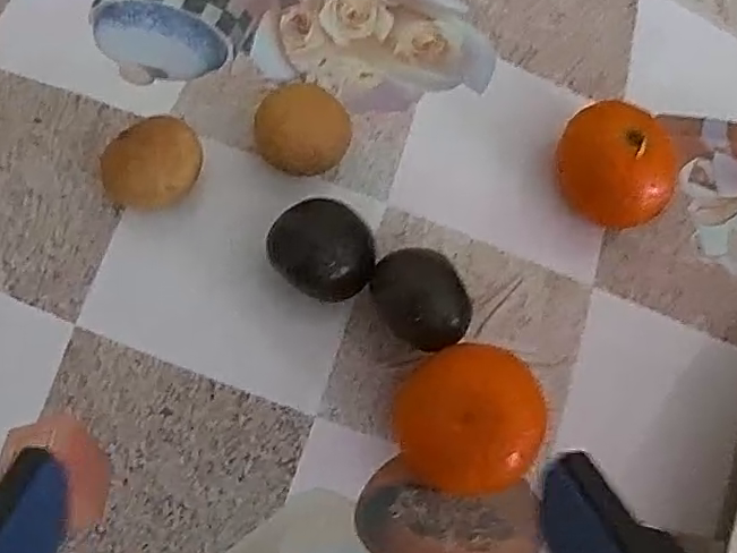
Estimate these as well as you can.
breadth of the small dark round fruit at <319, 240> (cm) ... 2.6
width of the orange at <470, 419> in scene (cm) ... 3.6
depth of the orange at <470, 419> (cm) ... 15.0
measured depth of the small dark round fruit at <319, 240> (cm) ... 16.6
